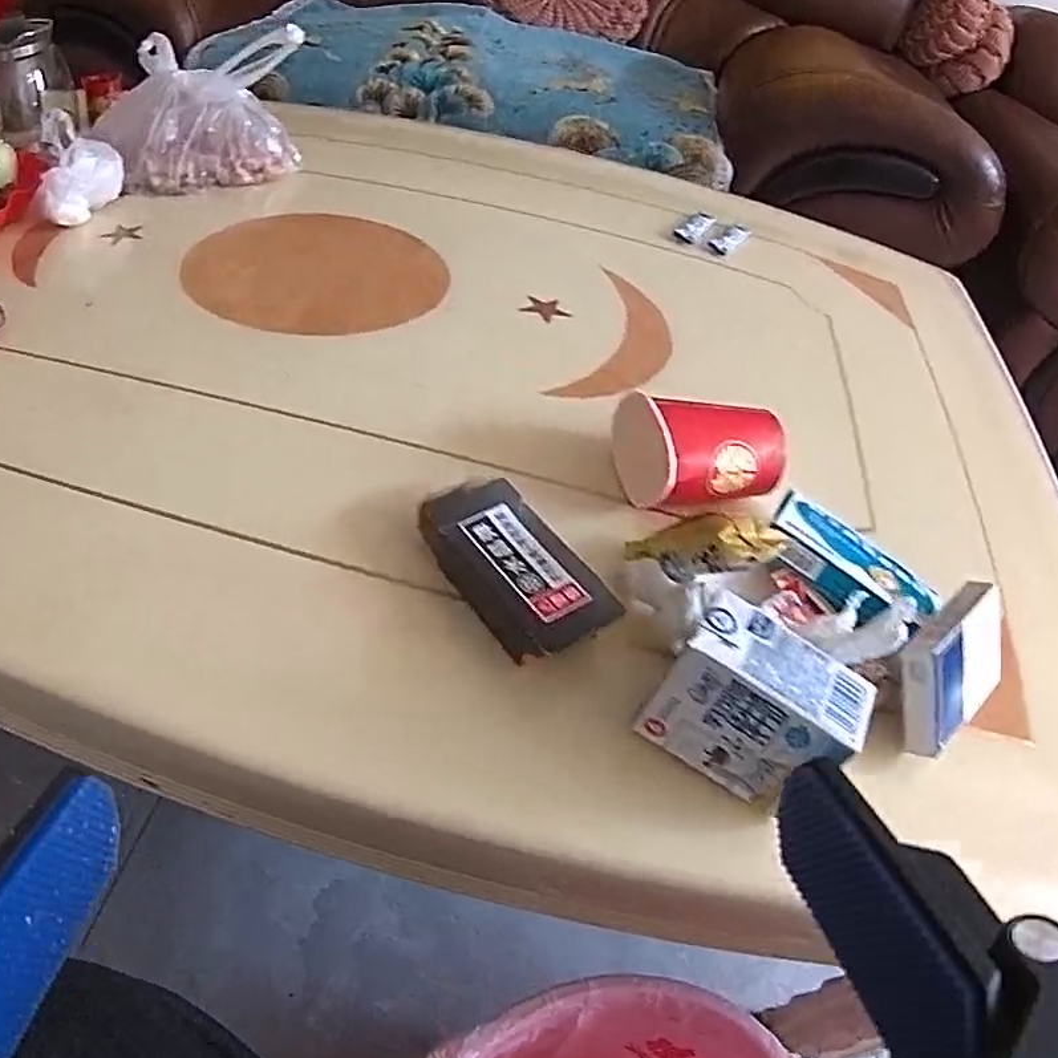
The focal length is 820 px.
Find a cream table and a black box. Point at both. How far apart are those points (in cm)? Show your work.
Cream table: pixel (214, 649), depth ~ 35.9 cm
Black box: pixel (519, 586), depth ~ 37.0 cm
Difference in the image plane ~ 14.2 cm
Depth difference = 37.0 - 35.9 = 1.1 cm
Straight-line distance = sqrt(difference in the image plane**2 + depth difference**2) = sqrt(14.2**2 + 1.1**2) = 14.2 cm
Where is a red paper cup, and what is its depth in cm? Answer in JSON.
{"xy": [702, 466], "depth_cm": 41.4}
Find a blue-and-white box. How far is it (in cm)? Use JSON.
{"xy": [957, 668], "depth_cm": 34.3}
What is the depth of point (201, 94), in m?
0.645
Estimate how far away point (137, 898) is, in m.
0.692
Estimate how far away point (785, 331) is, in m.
0.619
